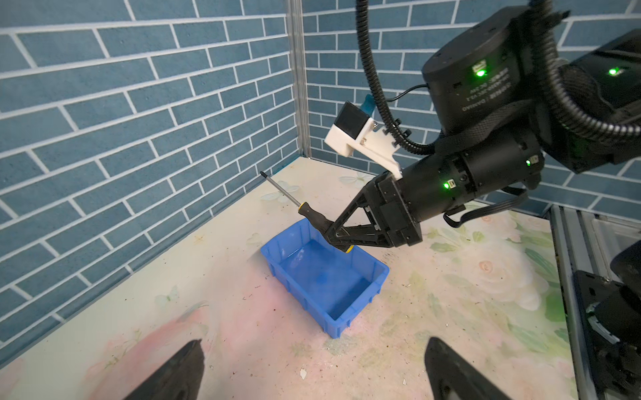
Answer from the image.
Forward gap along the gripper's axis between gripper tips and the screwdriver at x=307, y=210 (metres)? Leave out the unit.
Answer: 0.194
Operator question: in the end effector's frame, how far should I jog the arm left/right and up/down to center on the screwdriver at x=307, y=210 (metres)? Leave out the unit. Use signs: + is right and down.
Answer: [-0.004, 0.034]
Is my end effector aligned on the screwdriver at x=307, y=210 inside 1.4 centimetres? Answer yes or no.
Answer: No.
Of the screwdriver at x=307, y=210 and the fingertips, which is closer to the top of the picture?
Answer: The screwdriver at x=307, y=210.
